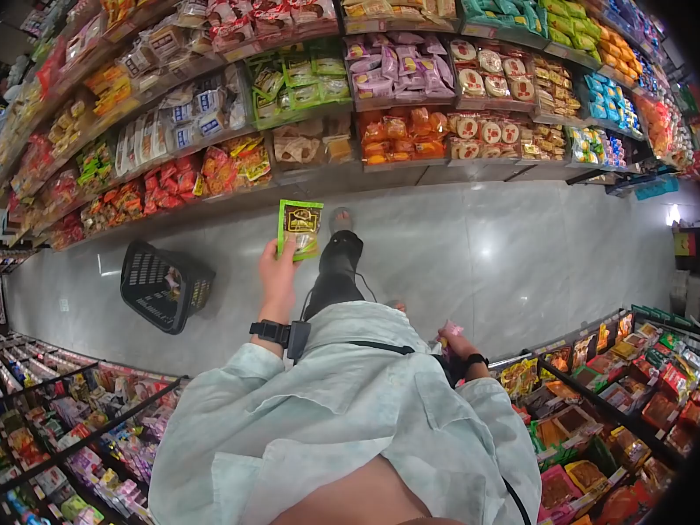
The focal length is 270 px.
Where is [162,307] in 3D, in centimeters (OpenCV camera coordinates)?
(-109.8, 26.8, 128.9)

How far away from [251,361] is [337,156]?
2.403 ft

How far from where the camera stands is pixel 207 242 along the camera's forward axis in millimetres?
1447

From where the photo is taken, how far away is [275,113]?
66.4 centimetres

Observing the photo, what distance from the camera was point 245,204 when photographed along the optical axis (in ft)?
4.117

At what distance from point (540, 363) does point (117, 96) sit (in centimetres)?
226.4

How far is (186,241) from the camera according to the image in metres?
1.449

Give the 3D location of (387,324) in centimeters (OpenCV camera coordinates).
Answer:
(8.2, 13.4, 56.7)

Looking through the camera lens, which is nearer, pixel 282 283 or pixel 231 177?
pixel 282 283

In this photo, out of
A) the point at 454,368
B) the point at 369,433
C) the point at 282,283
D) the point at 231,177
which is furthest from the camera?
the point at 231,177

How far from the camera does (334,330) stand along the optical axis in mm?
526

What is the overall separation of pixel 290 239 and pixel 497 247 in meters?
1.288

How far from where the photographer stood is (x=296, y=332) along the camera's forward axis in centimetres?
45.1

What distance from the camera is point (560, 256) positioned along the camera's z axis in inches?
50.84

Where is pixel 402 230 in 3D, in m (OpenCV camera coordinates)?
(0.286, -0.172, 1.425)

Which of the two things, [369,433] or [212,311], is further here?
[212,311]

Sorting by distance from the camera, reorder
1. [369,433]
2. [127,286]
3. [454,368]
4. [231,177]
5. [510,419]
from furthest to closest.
[127,286], [231,177], [454,368], [510,419], [369,433]

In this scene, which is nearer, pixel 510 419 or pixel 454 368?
pixel 510 419

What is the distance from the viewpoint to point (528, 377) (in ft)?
3.829

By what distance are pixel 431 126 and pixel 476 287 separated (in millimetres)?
974

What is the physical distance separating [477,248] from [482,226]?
5.08 inches

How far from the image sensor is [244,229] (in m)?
1.459

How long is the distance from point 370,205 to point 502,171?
2.453 ft
